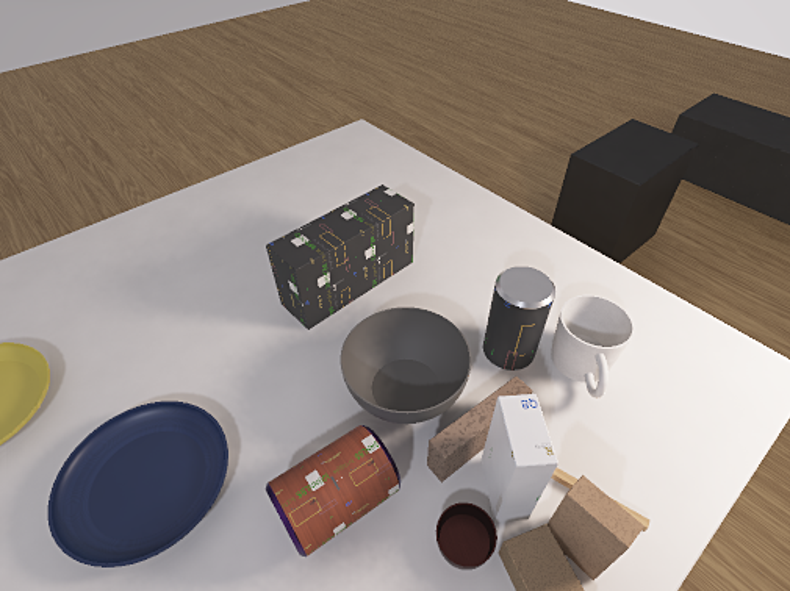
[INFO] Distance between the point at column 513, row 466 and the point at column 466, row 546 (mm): 124
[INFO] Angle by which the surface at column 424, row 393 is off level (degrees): 0
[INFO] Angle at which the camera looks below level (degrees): 46
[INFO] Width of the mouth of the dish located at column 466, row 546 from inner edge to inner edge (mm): 53
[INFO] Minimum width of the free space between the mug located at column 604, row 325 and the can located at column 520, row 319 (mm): 16
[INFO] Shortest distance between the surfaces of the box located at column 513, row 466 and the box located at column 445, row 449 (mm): 7
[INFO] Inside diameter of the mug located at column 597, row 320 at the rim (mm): 78
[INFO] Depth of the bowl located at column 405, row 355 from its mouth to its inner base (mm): 62
